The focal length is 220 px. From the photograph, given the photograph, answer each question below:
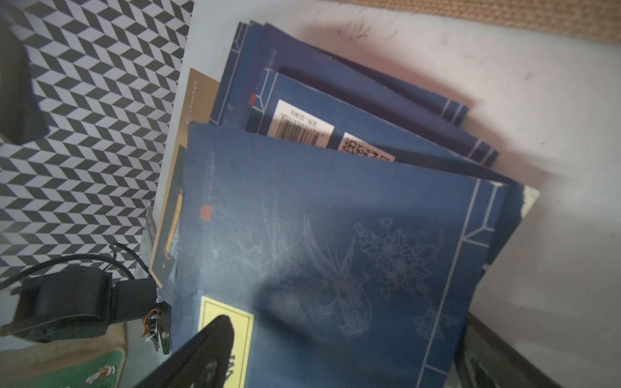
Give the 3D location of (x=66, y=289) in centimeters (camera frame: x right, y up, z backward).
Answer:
(-32.7, -10.8, -28.0)

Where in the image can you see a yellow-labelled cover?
(335, 251)

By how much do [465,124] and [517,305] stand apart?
0.244 feet

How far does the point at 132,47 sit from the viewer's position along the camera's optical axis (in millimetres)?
470

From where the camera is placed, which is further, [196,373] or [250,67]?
[250,67]

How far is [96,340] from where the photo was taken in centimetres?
50.8

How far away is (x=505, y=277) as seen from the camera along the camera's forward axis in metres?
0.089

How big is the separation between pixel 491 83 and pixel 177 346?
189 millimetres

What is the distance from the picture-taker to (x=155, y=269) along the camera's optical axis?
0.736 feet

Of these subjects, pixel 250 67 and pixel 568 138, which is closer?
pixel 568 138

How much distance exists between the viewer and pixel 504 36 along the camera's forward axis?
0.097 metres

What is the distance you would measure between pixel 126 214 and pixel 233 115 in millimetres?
626

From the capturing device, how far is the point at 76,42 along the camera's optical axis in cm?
42.0

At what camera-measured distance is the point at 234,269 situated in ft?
0.316

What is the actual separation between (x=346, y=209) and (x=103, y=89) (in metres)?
0.647

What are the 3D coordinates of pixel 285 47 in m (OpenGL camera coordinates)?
(-0.019, 0.077, -0.118)

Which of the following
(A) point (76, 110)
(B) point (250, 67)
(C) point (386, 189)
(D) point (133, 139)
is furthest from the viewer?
(D) point (133, 139)

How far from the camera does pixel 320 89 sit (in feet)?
0.371
